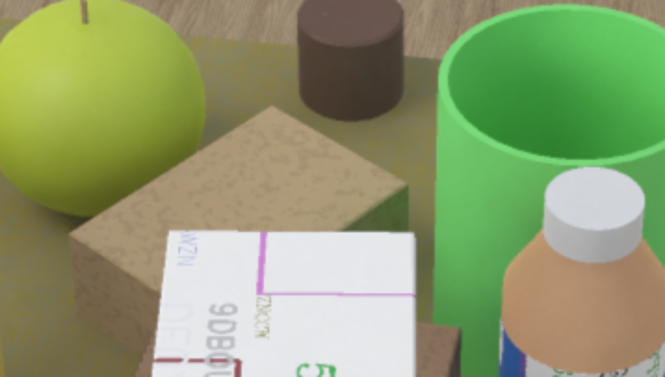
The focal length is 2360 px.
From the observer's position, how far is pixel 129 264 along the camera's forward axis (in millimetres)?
811

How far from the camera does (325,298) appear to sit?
2.059ft

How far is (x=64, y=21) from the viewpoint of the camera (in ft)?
2.820

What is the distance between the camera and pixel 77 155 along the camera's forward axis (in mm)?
845

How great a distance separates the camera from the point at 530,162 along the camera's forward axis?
74.5 centimetres

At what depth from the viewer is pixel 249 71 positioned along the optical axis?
3.160 feet

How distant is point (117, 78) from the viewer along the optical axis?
0.844 metres
